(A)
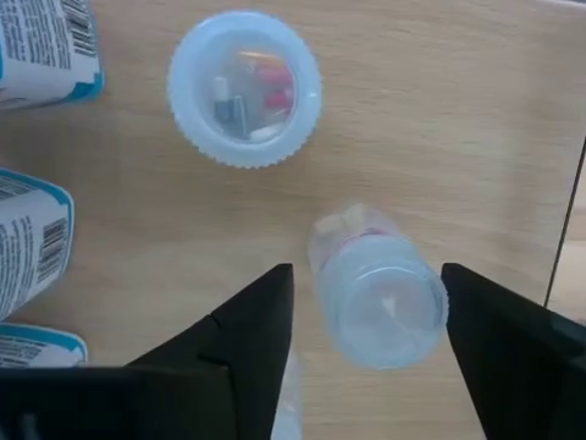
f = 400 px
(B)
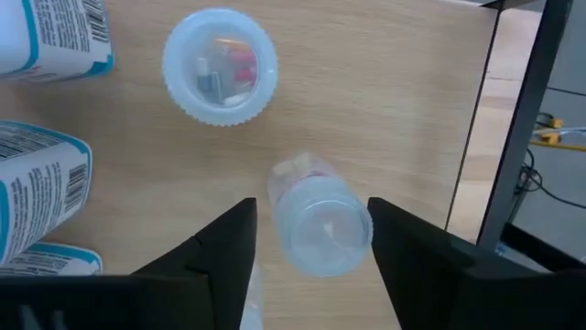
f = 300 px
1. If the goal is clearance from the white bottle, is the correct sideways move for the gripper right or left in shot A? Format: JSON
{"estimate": "right"}
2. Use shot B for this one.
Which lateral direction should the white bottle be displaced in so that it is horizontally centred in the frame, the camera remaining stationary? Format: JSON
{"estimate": "right"}
